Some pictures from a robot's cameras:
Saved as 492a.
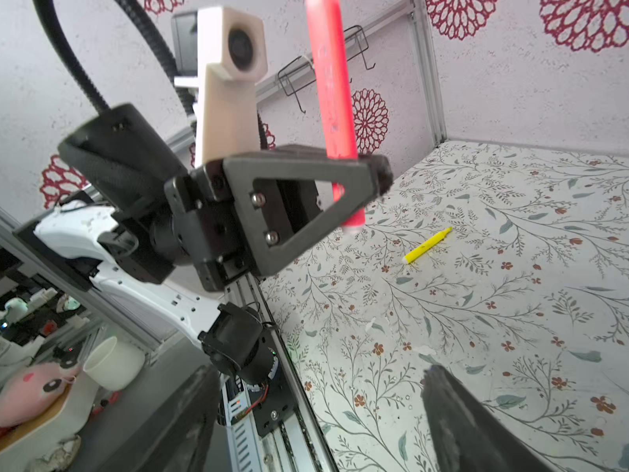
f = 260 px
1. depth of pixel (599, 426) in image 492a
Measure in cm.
26.4 centimeters or so.
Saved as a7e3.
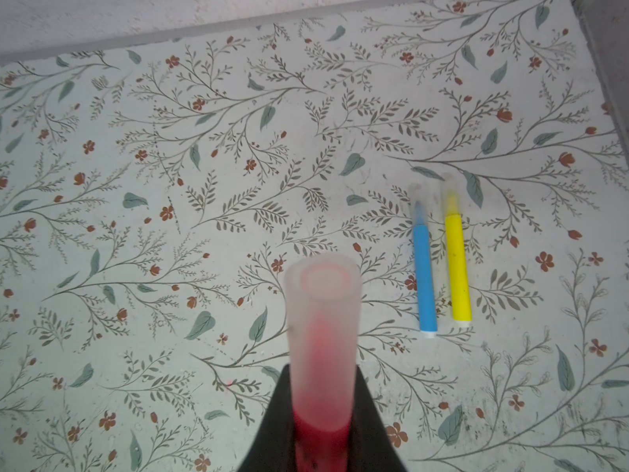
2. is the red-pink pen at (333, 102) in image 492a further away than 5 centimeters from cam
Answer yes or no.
yes
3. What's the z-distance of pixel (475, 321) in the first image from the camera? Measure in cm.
It's roughly 39.1 centimeters from the lens.
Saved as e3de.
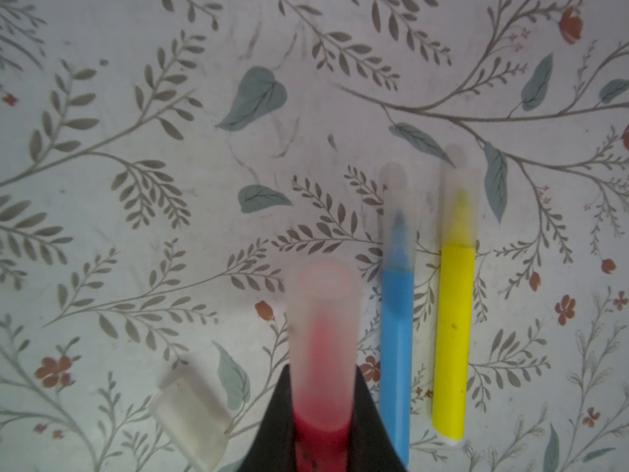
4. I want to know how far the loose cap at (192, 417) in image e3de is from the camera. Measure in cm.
Close to 12.4 centimeters.
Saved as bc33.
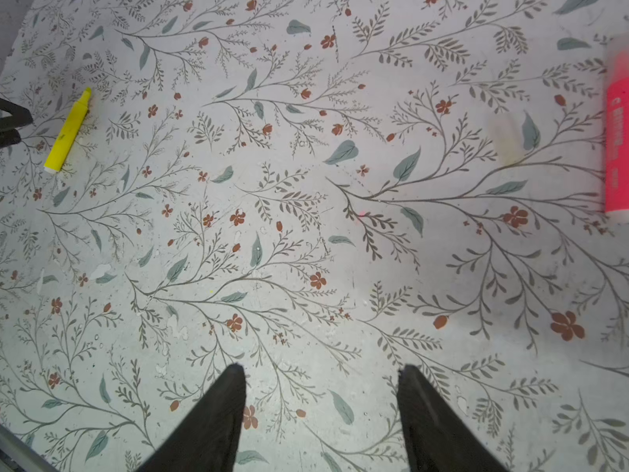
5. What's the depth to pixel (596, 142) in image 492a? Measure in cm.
It's about 52.9 centimeters away.
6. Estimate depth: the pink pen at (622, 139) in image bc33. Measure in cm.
I'd estimate 17.4 centimeters.
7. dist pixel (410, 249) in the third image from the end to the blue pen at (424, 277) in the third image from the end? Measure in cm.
Just about 3.1 centimeters.
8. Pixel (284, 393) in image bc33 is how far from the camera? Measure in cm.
I'd say 22.6 centimeters.
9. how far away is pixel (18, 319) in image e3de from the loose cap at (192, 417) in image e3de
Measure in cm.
They're about 7.7 centimeters apart.
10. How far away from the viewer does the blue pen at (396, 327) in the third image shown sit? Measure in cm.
Close to 12.4 centimeters.
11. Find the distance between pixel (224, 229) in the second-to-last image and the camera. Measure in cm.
Pixel (224, 229) in the second-to-last image sits about 11.6 centimeters away.
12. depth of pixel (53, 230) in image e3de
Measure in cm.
Estimated at 10.5 centimeters.
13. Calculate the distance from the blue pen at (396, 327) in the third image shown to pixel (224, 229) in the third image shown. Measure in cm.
Just about 8.9 centimeters.
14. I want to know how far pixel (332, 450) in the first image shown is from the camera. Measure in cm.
Approximately 35.8 centimeters.
